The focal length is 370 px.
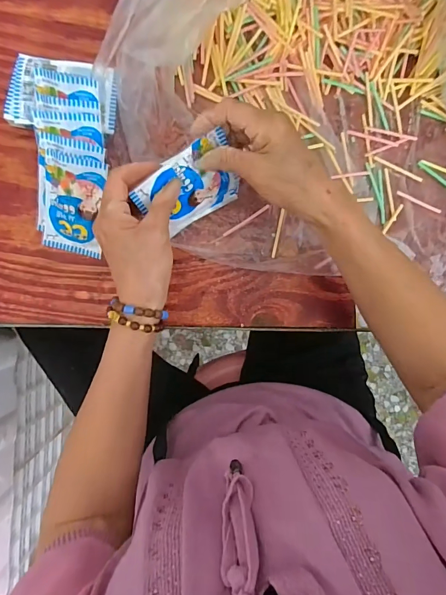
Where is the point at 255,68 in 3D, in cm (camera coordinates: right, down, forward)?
(3.6, -25.5, 41.4)

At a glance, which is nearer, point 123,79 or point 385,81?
point 123,79

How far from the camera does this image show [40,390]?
0.805 meters

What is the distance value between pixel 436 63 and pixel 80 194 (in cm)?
41.3

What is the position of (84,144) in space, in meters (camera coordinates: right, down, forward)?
(-0.140, -0.154, 0.376)

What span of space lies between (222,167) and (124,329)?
172 mm

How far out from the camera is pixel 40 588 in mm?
263

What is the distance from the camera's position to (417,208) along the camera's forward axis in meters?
0.429

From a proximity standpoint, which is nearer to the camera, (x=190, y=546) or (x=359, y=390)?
(x=190, y=546)

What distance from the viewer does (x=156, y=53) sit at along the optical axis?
349 mm

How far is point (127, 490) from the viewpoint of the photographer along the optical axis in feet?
1.114

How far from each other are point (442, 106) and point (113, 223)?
0.390 metres

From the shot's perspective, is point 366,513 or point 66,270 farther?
point 66,270

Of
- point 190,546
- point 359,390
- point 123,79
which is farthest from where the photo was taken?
point 359,390

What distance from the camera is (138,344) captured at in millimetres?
332

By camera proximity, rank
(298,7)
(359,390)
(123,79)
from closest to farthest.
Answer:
1. (123,79)
2. (298,7)
3. (359,390)

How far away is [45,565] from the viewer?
0.924 ft

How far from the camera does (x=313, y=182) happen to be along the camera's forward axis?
0.323 m

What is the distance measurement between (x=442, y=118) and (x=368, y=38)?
12.4cm

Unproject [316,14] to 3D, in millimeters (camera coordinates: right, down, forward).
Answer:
(103, -310, 407)

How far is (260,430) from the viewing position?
0.335 meters

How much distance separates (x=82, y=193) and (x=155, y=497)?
0.966ft

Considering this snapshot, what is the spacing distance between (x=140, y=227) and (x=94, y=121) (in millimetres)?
140
